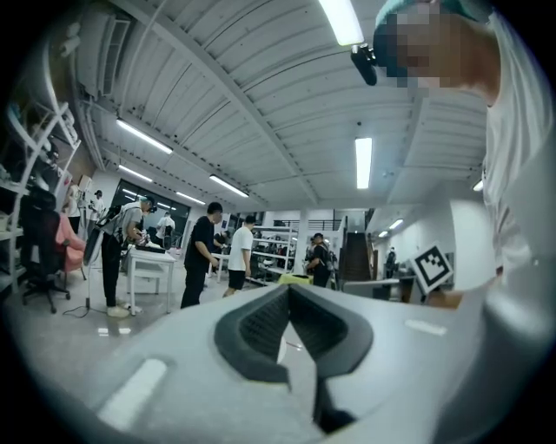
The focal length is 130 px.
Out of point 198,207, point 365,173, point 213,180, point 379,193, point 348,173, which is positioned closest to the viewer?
point 365,173

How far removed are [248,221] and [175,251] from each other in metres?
4.799

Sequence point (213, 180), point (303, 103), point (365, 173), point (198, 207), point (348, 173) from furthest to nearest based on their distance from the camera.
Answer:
point (198, 207), point (213, 180), point (348, 173), point (365, 173), point (303, 103)

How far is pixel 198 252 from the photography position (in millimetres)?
1364

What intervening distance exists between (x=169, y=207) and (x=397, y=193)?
24.784ft

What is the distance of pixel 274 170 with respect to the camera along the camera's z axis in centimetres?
297.0

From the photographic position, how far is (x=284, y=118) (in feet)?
5.234

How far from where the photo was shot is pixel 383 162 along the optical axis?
2005 mm

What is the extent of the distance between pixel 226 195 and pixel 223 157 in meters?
2.395

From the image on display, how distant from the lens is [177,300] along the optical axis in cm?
166.9

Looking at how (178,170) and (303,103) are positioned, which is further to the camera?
(178,170)

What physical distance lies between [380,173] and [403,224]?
3307 millimetres

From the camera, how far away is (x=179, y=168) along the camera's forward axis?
10.486 ft

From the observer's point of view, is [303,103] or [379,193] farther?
[379,193]

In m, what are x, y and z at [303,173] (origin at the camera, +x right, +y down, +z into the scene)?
(0.481, -1.095, 2.867)

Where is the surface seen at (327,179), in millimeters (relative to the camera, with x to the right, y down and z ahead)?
(1089, -984, 2974)

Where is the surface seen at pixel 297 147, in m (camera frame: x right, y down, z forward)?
(0.267, -1.304, 2.148)

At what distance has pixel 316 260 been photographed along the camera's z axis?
2442mm

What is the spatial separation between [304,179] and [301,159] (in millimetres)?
597

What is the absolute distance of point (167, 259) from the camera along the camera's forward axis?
4.488ft

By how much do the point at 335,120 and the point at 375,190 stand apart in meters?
2.330

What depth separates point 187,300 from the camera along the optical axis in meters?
1.237

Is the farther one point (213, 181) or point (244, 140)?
point (213, 181)
